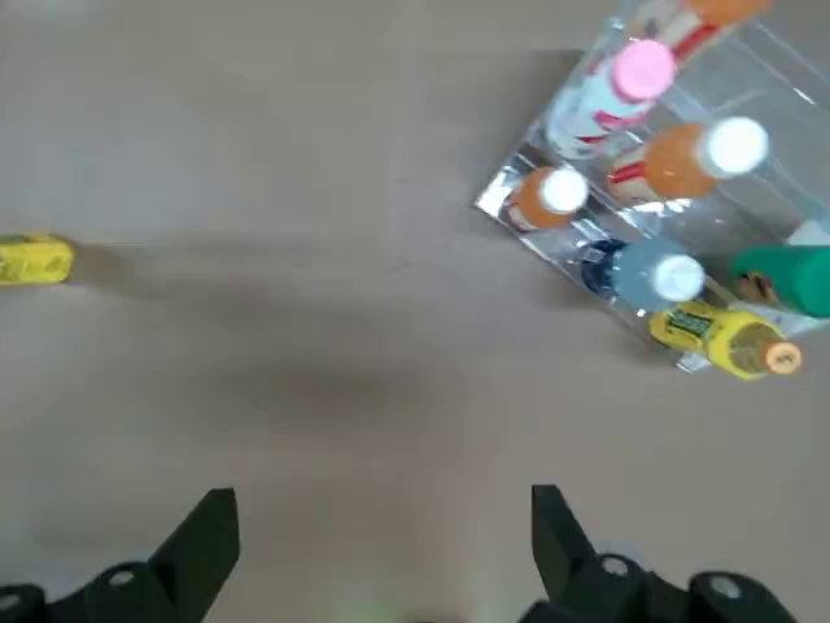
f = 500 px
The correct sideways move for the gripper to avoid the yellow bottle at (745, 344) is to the left.
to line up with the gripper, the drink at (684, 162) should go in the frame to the left.
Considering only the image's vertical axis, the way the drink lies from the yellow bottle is up.
